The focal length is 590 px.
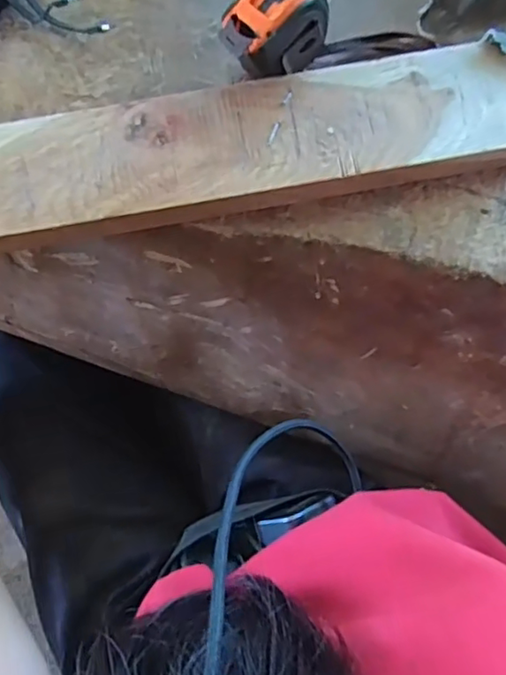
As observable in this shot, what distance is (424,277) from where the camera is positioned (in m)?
0.407

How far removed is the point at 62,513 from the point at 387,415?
28.5cm

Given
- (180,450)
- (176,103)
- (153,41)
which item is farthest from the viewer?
(180,450)

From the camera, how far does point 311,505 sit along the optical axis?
1.388 ft

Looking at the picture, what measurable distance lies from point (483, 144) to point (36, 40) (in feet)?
1.055

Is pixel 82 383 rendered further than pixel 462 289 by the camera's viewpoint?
Yes

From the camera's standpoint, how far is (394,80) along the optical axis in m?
0.400

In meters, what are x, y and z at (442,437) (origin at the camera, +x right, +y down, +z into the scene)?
(0.153, 0.081, 0.488)

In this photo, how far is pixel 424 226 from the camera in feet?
1.327

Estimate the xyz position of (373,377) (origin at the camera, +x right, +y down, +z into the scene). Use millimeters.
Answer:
(93, 31, 462)

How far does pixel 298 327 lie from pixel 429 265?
0.326ft

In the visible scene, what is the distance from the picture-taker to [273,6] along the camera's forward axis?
36.7 cm

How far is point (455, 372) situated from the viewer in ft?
1.456

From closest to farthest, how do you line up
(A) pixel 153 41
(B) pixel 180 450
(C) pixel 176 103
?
(C) pixel 176 103, (A) pixel 153 41, (B) pixel 180 450

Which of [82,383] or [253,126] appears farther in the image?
[82,383]

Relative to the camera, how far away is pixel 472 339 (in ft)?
1.392

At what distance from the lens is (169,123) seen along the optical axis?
385 millimetres

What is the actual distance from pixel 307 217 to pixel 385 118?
79 millimetres

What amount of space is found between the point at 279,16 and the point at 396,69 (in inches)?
3.53

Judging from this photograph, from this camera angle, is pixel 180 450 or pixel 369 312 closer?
pixel 369 312

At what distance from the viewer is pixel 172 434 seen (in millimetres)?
541

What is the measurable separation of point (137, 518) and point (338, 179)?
329 mm

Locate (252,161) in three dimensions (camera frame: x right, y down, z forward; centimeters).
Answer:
(-0.1, -11.4, 38.3)
